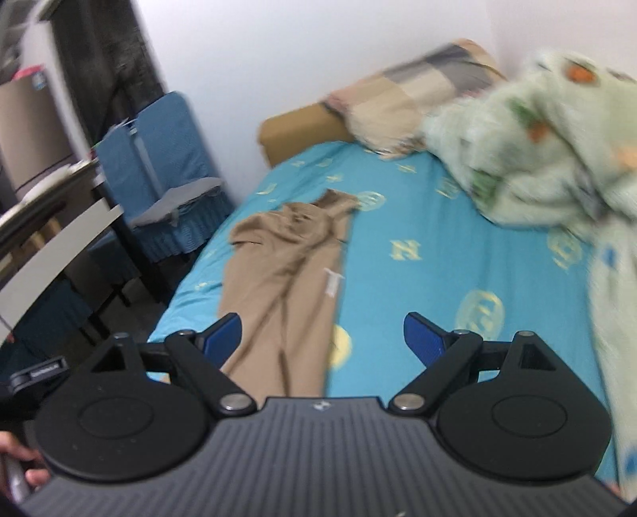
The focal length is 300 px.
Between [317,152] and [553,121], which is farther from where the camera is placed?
[317,152]

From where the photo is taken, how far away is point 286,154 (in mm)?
1159

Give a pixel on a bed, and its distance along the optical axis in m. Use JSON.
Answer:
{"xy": [418, 254], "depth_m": 0.435}

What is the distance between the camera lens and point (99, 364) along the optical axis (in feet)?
0.20

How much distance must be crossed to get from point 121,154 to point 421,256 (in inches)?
66.83

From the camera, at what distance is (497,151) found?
38.4 centimetres

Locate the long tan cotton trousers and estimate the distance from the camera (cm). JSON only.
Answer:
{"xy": [287, 274], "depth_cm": 45.9}

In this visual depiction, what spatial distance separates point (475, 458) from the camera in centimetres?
3.7

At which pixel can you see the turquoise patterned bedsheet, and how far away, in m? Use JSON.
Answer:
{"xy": [438, 278], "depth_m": 0.382}

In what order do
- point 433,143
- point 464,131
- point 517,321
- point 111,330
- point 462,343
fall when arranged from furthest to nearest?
point 111,330 > point 433,143 > point 464,131 > point 517,321 > point 462,343

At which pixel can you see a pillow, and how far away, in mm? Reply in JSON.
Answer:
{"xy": [414, 92], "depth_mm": 857}

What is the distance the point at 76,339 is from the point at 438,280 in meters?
1.99

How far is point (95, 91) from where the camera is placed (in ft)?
4.28

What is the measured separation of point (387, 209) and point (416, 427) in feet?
1.80

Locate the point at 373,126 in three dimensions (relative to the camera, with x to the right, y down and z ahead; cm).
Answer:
(15.2, -37.1, 86.2)

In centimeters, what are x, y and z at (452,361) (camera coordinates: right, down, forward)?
(3.5, 3.2, 7.2)

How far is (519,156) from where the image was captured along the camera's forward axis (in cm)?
36.4

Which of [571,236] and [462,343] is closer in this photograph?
[462,343]

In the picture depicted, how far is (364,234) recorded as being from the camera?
522 mm

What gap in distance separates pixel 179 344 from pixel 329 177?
0.77 m

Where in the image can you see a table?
[55, 254]

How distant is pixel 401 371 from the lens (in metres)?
0.28
